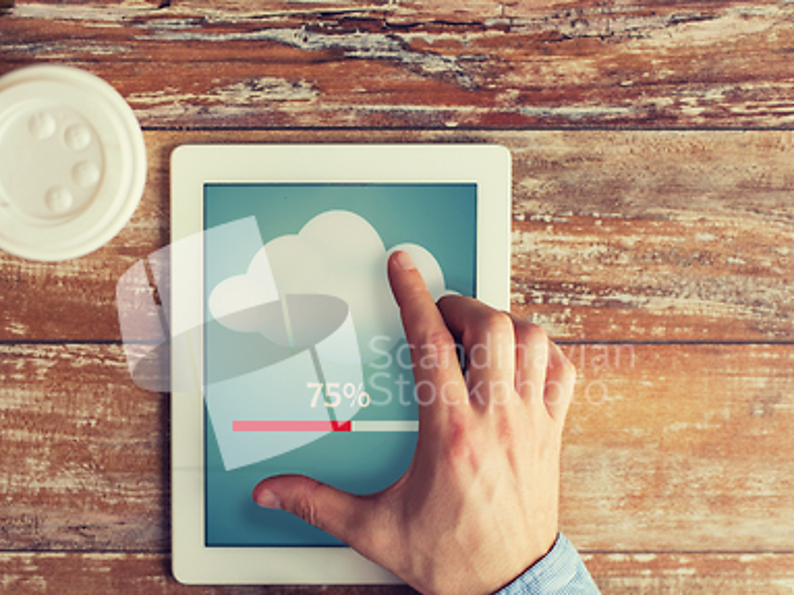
### Give me a length estimate for the white tablet. (in millimetres) Roughly is fine.
That's around 250 mm.

### What is the distance between the camera and the white tablet? (in millimetres) Roughly is fine.
That's 384 mm.

### Need depth of the paper coffee cup located at [48, 162] from the camera. (in millimetres) Roughly is fine.
It's roughly 339 mm from the lens.

